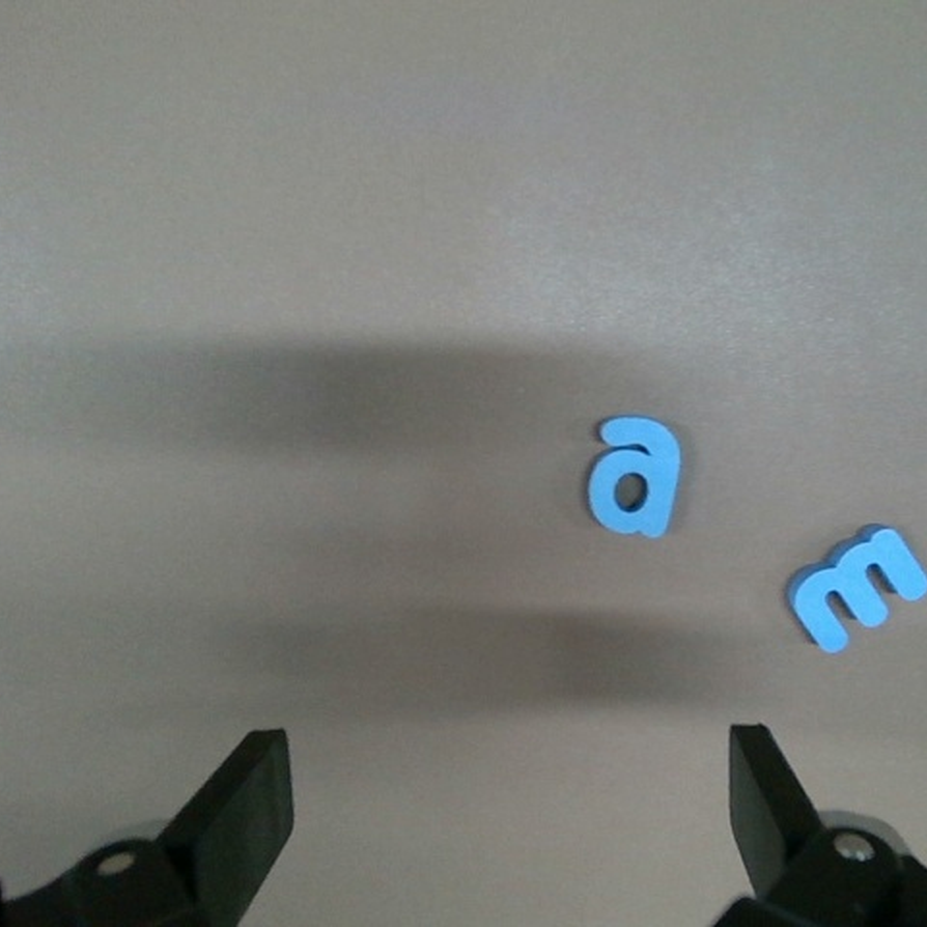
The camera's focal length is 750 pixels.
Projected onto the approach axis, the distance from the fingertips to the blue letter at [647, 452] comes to 5.4 cm.
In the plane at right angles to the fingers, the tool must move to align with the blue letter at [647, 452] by 3.6 cm to the right and 5.8 cm up.
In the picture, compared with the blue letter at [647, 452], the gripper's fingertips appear lower.
